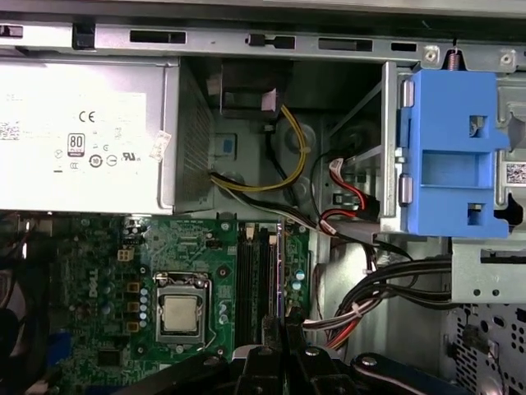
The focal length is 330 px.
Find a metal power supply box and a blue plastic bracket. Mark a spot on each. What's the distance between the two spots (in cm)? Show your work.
Metal power supply box: pixel (99, 133), depth ≈ 16.5 cm
Blue plastic bracket: pixel (454, 137), depth ≈ 15.6 cm
Difference in the image plane ≈ 17.6 cm
Depth difference = 16.5 - 15.6 = 0.9 cm
Total distance = sqrt(difference in the image plane^2 + depth difference^2) = sqrt(17.6^2 + 0.9^2) = 17.6 cm
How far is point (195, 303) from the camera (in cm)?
30.0
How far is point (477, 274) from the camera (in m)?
0.164
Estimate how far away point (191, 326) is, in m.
0.301
